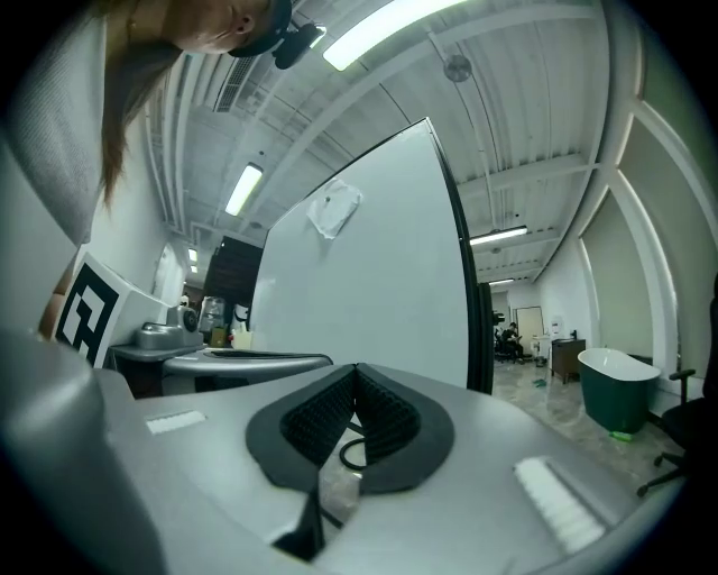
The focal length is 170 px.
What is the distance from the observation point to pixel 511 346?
12.062 feet

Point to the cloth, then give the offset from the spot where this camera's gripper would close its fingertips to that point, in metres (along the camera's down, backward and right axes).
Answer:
(333, 209), offset (-0.314, -0.450, -0.074)

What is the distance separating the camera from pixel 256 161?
1.52 meters

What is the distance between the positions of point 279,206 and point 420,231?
263.9 cm

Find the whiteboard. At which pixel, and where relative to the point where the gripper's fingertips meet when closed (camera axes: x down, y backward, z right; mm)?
(369, 281), offset (-61, -285, 36)

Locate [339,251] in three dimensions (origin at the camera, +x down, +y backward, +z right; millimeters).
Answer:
(-100, -495, -52)

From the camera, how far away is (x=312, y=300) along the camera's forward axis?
21.10 inches

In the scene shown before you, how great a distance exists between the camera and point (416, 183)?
0.36m

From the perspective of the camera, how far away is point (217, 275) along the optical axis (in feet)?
11.02

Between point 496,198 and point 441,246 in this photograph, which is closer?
point 441,246

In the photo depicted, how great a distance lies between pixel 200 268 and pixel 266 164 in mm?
5399

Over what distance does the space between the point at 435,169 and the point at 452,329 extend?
35.4 centimetres

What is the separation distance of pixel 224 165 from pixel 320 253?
2.21 metres

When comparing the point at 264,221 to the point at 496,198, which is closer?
the point at 496,198

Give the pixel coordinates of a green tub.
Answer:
(618, 386)

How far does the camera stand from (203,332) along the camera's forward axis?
9.016 feet

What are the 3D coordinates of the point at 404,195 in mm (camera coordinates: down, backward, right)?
(-216, -377, 115)

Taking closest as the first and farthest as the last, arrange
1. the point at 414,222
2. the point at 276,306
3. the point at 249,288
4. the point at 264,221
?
the point at 414,222, the point at 276,306, the point at 264,221, the point at 249,288

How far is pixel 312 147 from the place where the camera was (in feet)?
4.68

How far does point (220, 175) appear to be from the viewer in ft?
5.36
